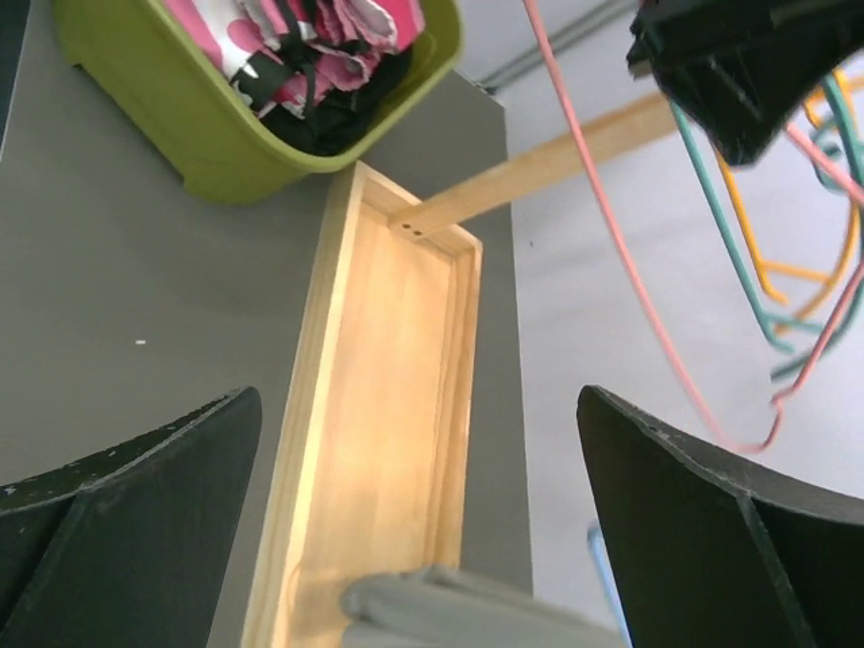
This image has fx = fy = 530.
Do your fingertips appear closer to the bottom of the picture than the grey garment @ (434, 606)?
No.
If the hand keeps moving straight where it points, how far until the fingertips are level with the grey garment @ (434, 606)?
0.3 inches more.
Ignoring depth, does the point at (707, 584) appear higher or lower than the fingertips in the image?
In the image, the point at (707, 584) appears lower than the fingertips.
